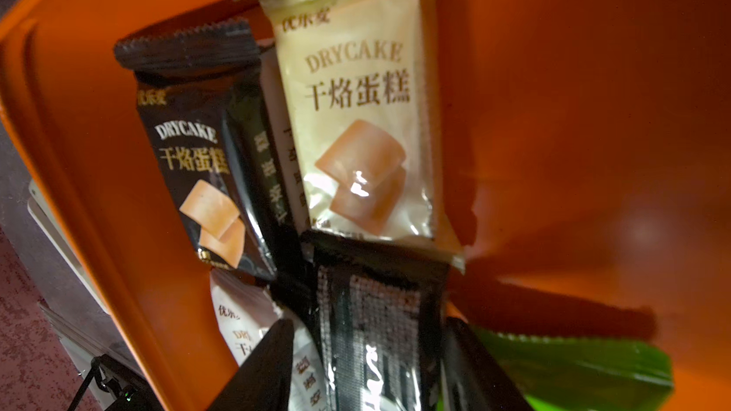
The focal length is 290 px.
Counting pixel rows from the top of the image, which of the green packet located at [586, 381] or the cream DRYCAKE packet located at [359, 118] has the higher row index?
the green packet
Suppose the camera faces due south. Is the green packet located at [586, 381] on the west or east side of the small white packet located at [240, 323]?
west
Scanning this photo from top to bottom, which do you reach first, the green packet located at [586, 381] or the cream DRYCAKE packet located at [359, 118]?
the cream DRYCAKE packet
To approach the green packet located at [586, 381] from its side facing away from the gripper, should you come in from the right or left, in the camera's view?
right
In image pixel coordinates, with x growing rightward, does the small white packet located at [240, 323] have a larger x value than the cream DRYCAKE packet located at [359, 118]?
no
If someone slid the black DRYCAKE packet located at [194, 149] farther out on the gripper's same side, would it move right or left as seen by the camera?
left
